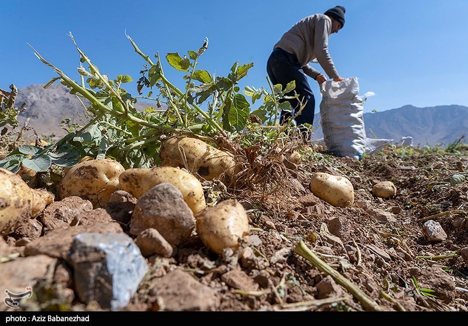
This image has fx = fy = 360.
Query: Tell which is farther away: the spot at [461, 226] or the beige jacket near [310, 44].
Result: beige jacket near [310, 44]
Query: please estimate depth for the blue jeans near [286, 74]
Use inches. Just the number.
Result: 133.7
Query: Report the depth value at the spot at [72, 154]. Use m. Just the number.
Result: 1.603
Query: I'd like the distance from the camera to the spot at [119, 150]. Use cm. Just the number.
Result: 163.3
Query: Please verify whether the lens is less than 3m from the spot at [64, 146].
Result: Yes.
